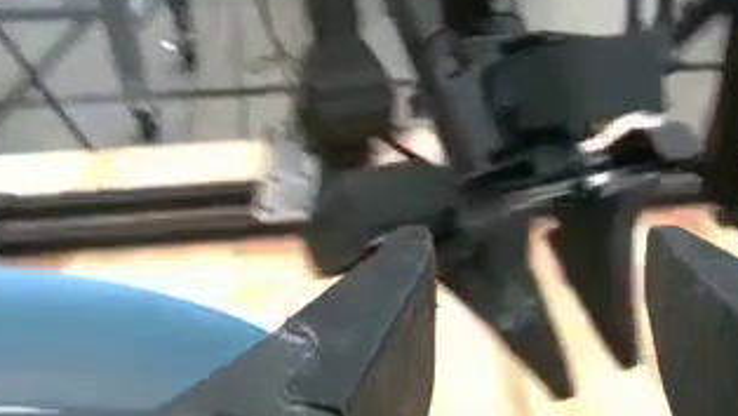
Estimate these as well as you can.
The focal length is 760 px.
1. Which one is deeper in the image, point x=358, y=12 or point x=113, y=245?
point x=113, y=245
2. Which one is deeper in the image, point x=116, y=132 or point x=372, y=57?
point x=116, y=132
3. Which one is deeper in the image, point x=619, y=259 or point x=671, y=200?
point x=671, y=200
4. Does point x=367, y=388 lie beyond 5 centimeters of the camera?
yes
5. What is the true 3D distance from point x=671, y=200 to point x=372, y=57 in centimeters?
~33.3 centimeters
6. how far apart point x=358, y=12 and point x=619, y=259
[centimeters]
~36.4 centimeters
